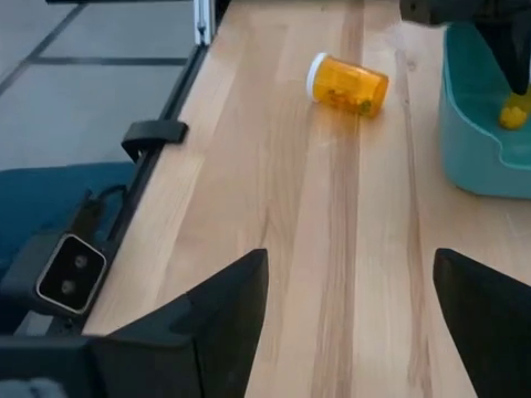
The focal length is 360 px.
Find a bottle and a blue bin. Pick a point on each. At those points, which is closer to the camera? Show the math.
Bottle: at (347, 86), depth ≈ 32.7 cm
Blue bin: at (499, 161), depth ≈ 23.1 cm
Comparison: 23.1 < 32.7
Answer: blue bin
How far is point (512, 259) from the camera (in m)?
0.251
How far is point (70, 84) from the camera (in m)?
1.808
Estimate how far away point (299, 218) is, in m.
0.283
